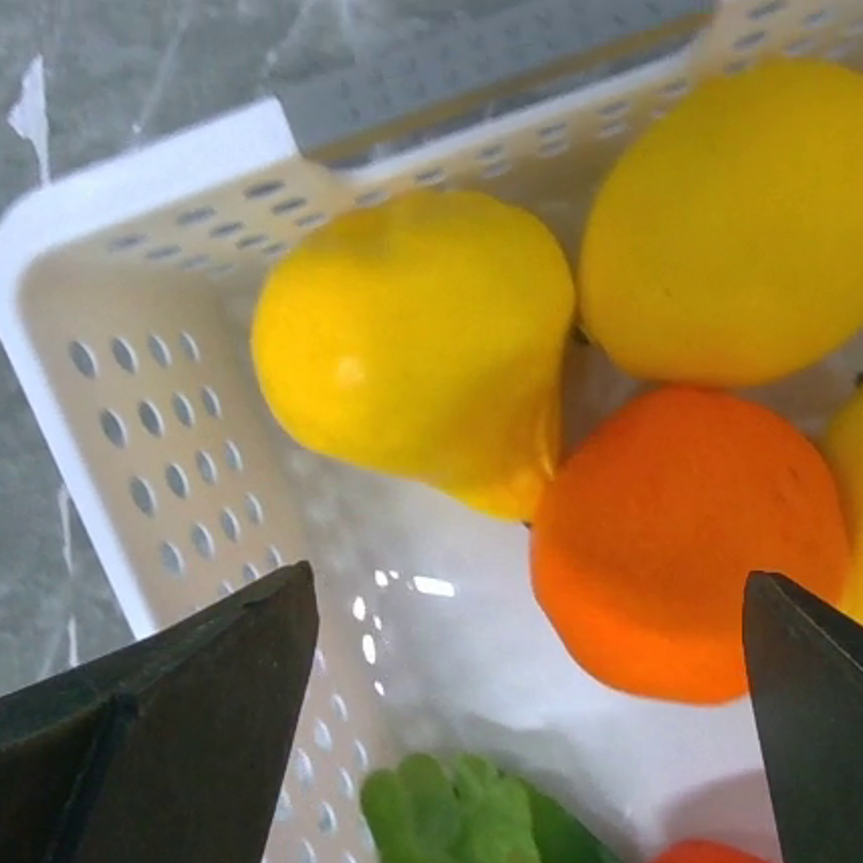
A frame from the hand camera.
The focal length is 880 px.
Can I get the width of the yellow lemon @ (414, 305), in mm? 68 mm
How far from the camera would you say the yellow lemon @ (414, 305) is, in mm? 179 mm
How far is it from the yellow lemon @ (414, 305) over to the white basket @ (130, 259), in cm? 6.0 cm
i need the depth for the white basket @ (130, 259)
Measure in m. 0.180 m
